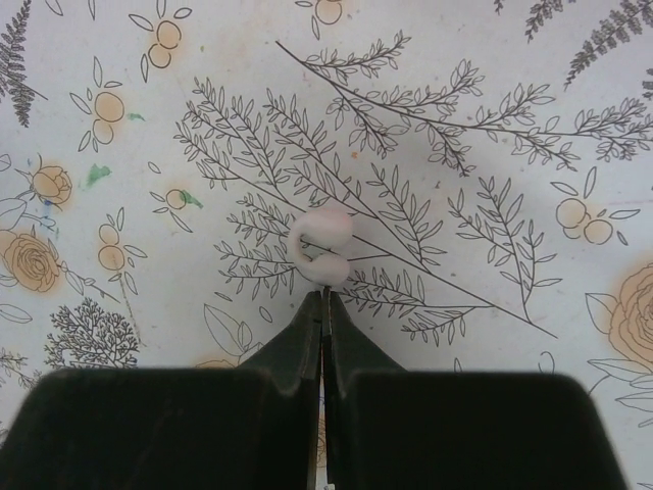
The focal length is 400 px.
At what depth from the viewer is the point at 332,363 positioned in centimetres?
8.5

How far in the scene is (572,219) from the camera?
0.128 meters

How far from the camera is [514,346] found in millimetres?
142

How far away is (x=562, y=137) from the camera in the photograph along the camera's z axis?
0.123 meters

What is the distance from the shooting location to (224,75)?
0.140 metres

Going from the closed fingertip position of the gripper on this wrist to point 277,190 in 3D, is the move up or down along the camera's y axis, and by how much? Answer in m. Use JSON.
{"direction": "up", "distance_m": 0.041}

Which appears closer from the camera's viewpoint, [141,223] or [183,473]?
[183,473]

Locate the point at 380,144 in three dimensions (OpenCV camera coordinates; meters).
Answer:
(0.018, -0.035, 0.135)

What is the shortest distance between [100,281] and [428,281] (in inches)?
5.42

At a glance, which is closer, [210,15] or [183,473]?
[183,473]

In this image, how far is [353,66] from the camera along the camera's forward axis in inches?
5.16

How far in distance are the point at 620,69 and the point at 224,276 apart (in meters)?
0.148

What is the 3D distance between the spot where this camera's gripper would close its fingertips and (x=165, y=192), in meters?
0.074

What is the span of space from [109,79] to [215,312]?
0.098 m

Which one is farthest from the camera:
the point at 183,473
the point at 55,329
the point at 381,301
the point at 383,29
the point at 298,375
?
the point at 55,329

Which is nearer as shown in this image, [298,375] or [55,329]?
[298,375]

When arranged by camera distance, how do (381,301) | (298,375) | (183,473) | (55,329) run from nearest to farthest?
(183,473) → (298,375) → (381,301) → (55,329)

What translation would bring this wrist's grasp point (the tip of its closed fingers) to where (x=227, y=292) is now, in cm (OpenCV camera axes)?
(-3.9, -0.2, 1.2)

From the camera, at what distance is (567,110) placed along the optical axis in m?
0.121

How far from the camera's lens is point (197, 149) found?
0.149 meters

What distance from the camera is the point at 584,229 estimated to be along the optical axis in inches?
5.05

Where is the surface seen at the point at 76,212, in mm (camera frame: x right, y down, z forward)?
(-106, -15, 167)

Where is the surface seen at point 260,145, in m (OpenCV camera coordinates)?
(-0.024, -0.037, 0.144)

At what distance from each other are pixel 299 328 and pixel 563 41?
11.3cm

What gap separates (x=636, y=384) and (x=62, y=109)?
235 mm

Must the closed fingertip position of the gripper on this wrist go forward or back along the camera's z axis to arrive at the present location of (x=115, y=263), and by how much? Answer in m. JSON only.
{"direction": "forward", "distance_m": 0.020}
